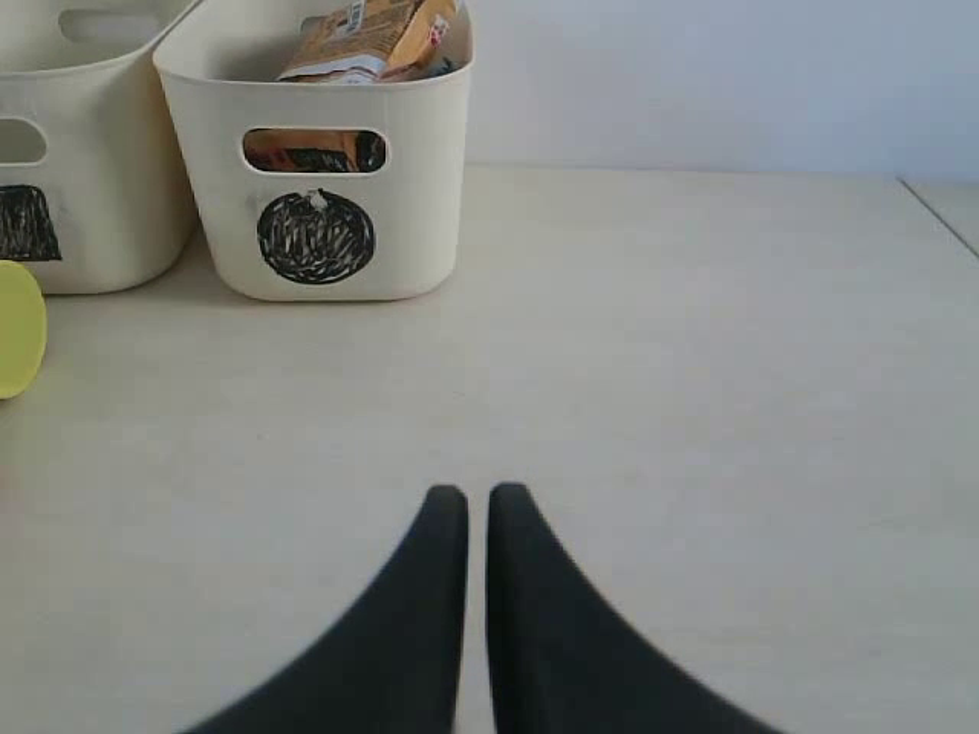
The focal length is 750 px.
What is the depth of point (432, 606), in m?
0.081
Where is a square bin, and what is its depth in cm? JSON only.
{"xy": [92, 184], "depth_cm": 43.5}
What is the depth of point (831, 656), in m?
0.296
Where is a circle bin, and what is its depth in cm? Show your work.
Pixel: (429, 184)
Opposite edges: (182, 150), (464, 150)
Apparent span = 464 − 182 = 282 px
True span ≈ 15.7 cm
Distance from the camera = focal length × true span / apparent span = 750 × 15.7 / 282 = 41.8 cm
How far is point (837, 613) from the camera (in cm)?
31.1
